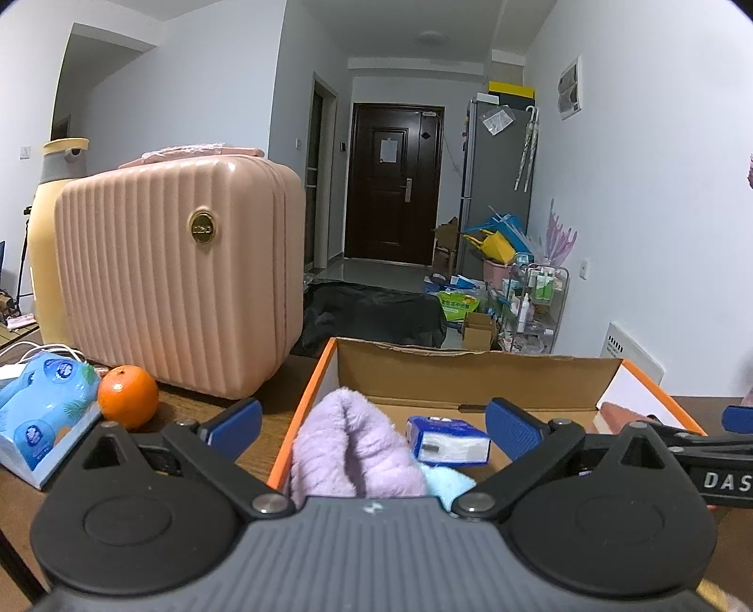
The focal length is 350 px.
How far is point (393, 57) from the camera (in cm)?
353.6
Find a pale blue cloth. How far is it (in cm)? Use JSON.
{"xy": [447, 485], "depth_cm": 20.8}
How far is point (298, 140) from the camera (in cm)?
279.7
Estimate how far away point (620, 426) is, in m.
0.189
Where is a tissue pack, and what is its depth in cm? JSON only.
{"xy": [447, 438], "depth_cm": 23.0}
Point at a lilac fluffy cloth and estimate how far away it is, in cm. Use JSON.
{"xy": [353, 447], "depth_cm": 17.6}
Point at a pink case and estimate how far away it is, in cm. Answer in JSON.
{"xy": [179, 283], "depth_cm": 28.0}
